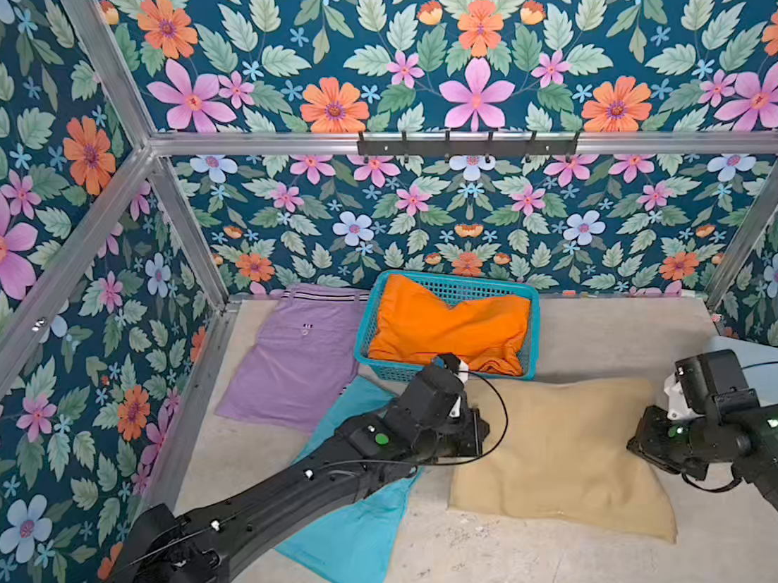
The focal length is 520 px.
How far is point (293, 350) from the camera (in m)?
1.112
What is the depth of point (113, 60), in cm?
83.1
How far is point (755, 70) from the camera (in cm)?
86.3
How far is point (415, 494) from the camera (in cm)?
92.3
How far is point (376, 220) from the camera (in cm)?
111.3
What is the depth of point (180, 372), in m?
1.114
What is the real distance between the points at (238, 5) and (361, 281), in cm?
59.0
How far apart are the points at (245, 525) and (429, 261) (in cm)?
82.4
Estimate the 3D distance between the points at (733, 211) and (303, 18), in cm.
91.0
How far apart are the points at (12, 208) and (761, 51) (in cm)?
114.3
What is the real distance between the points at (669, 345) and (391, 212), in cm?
67.4
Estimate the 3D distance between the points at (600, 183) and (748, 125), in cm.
27.2
